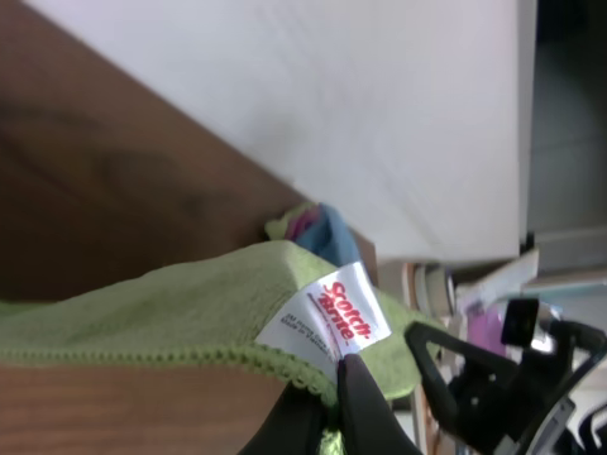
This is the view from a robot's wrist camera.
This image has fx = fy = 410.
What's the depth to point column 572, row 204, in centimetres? 113.6 cm
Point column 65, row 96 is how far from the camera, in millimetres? 340 mm
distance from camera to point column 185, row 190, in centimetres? 45.0 cm
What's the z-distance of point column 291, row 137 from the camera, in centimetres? 58.6 cm
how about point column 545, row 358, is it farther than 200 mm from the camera Yes
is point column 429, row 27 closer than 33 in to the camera Yes
